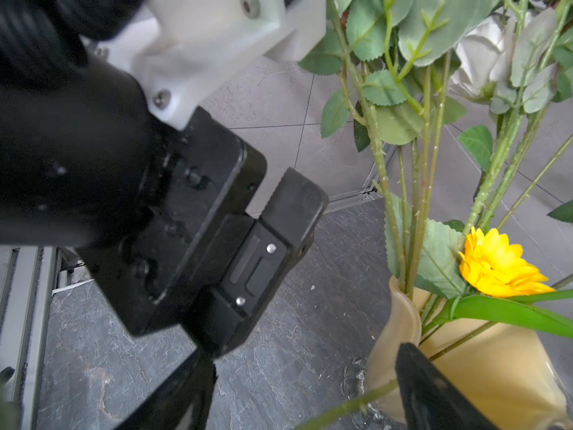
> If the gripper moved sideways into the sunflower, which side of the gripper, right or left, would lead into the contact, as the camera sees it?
right
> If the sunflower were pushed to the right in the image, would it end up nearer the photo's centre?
no
